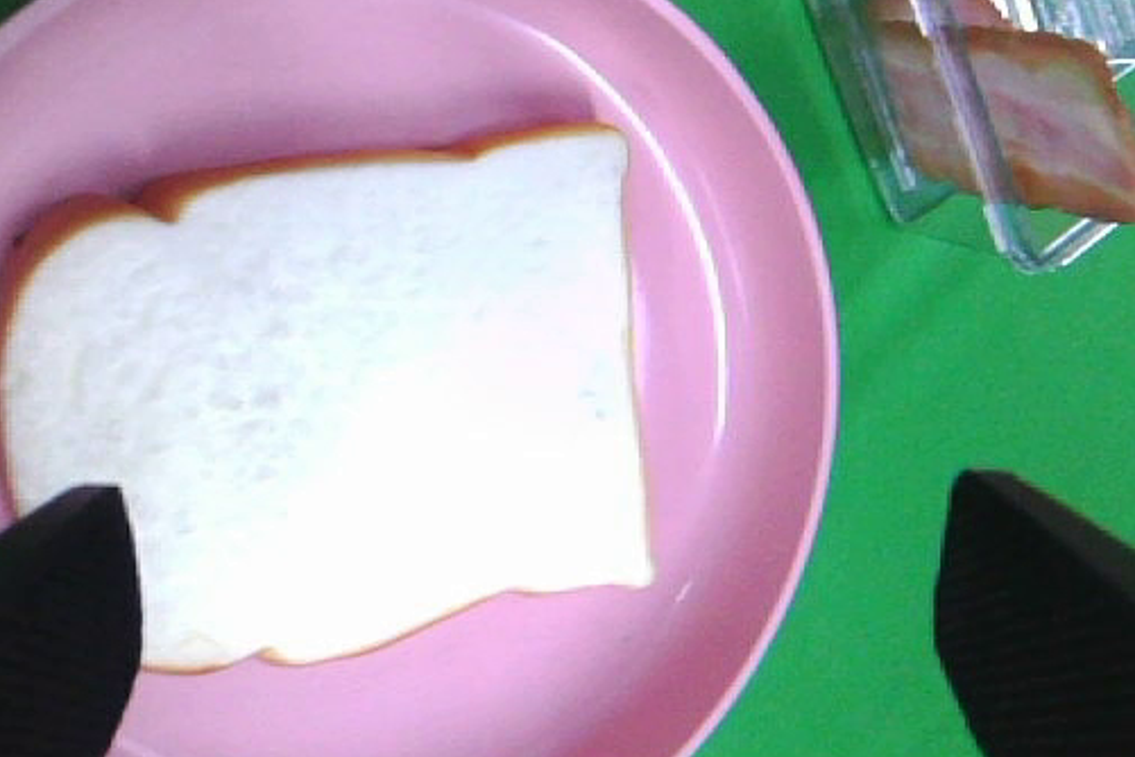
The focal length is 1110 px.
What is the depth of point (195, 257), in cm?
20.7
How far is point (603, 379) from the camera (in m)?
0.24
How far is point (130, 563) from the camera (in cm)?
11.8
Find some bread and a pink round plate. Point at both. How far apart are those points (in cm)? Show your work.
Bread: at (343, 375), depth: about 22.0 cm
Pink round plate: at (311, 23), depth: about 22.6 cm
Difference in the image plane: about 7.1 cm
Depth difference = 22.6 - 22.0 = 0.6 cm
Straight-line distance = sqrt(difference in the image plane^2 + depth difference^2) = sqrt(7.1^2 + 0.6^2) = 7.1 cm
